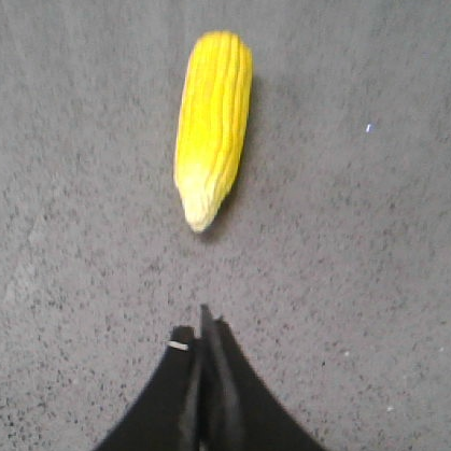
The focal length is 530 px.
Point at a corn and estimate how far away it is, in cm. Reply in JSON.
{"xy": [214, 108], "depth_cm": 35.8}
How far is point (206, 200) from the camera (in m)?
0.325
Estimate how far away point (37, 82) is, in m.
0.440
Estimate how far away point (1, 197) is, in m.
0.361
